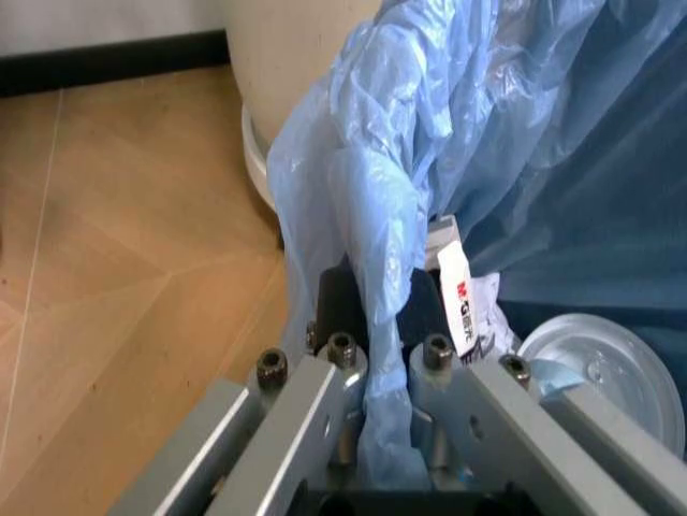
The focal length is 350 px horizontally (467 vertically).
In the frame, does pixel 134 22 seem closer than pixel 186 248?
No

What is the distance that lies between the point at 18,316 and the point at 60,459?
19.1 centimetres

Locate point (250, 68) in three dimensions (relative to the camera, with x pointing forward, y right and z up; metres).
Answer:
(0.417, -0.109, 0.171)

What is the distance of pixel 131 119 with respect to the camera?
27.73 inches

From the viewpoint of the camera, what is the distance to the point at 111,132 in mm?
684

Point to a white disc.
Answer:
(601,371)

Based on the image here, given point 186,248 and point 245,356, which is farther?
point 186,248

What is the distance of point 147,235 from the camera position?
574mm

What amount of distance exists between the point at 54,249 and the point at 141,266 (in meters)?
0.14

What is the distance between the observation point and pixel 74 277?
526mm

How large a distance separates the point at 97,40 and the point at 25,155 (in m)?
0.23

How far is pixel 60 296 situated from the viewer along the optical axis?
510mm

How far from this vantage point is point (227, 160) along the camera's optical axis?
2.196ft

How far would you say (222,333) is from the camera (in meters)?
0.50

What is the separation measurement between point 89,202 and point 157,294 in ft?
0.68

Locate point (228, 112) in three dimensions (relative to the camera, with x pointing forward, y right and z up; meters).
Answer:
(0.739, -0.242, 0.233)

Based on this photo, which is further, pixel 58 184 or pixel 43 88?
pixel 43 88

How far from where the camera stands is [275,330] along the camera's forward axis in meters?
0.51
